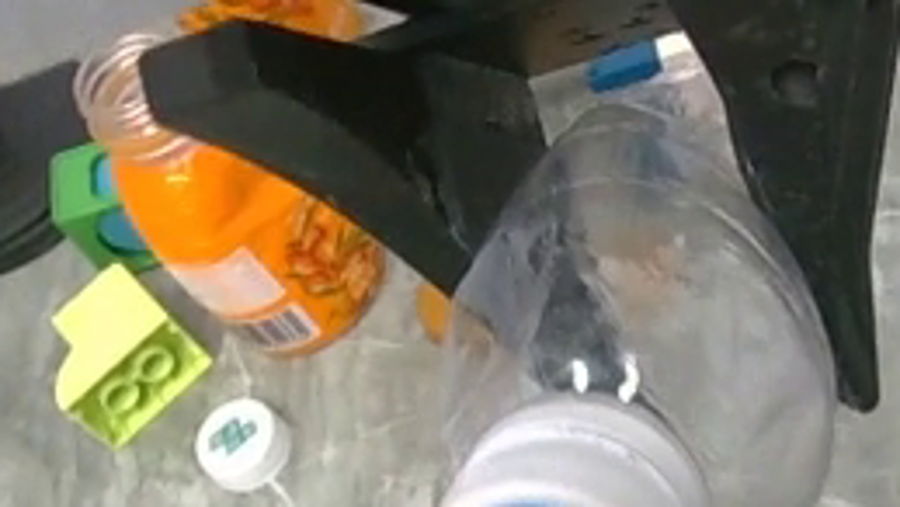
When the yellow-green block at column 126, row 366 is moved to the orange bottle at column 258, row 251, is the motion up or down in the image?
Answer: up
Does the yellow-green block at column 126, row 366 come in narrower than 3 cm? Write 1 for yes and 0 for no.
Answer: 0
Does the yellow-green block at column 126, row 366 have to shift right or left so it's in the horizontal middle of the photo?
Answer: right
